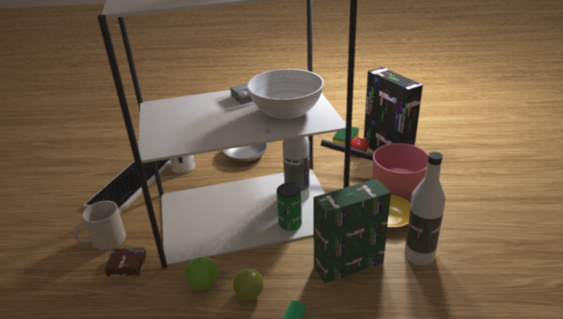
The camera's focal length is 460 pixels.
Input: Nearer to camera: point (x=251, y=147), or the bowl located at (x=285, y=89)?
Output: the bowl located at (x=285, y=89)
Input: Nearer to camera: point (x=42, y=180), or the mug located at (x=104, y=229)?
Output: the mug located at (x=104, y=229)
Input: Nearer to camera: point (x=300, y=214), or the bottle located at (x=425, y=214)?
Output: the bottle located at (x=425, y=214)
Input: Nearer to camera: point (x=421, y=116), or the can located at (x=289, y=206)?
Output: the can located at (x=289, y=206)
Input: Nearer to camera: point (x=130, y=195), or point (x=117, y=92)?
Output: point (x=117, y=92)
